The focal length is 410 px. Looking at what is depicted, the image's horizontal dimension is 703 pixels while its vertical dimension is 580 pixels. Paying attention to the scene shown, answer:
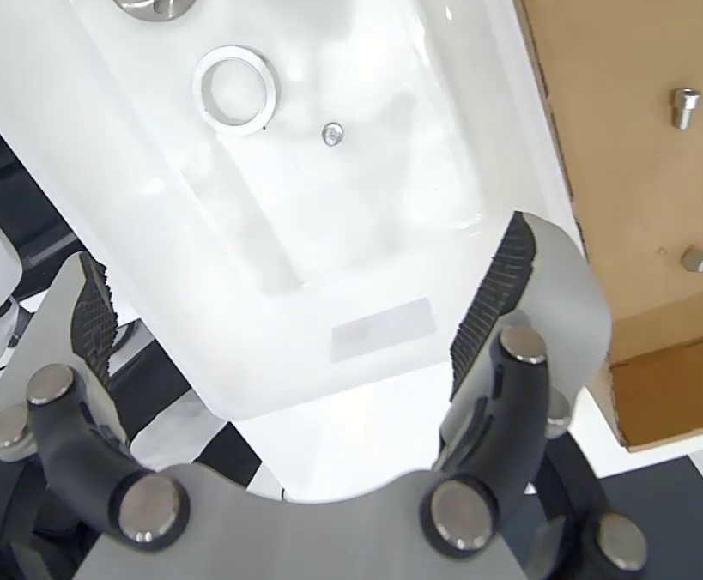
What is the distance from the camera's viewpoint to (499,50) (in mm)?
130

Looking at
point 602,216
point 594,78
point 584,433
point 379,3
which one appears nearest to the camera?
point 379,3

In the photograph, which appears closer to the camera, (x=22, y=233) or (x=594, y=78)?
(x=594, y=78)

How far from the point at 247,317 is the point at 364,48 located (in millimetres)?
207

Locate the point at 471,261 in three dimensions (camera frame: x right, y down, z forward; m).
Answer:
(0.078, -0.020, 0.286)

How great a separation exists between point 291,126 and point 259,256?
9.6 cm

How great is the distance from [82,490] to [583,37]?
273mm

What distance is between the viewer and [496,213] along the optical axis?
26.4 centimetres

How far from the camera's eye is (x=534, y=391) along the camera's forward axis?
0.266 feet

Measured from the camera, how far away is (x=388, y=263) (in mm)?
289

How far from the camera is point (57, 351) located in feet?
0.273

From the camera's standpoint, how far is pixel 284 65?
214 millimetres

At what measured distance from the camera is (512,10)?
4.87 inches

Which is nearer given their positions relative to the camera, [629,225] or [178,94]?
[178,94]

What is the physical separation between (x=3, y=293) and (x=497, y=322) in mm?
408

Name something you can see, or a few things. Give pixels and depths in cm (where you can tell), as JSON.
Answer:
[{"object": "rings", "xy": [235, 89]}, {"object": "tiny screw", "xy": [333, 136], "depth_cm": 23.7}]

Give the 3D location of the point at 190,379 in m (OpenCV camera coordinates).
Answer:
(-0.088, 0.047, 0.218)

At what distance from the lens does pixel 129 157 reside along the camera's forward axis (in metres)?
0.245
